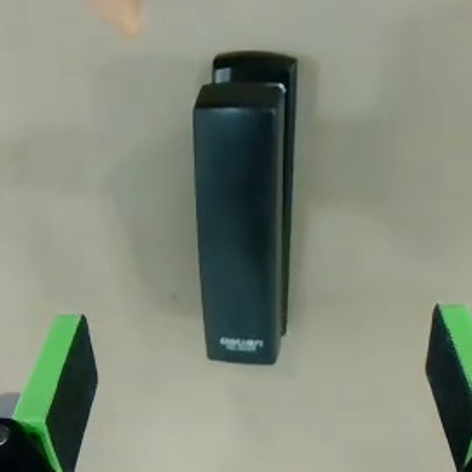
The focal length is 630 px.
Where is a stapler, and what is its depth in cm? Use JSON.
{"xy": [243, 221], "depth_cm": 21.0}
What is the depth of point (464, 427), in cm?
10.5
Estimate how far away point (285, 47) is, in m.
0.241
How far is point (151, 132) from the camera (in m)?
0.256
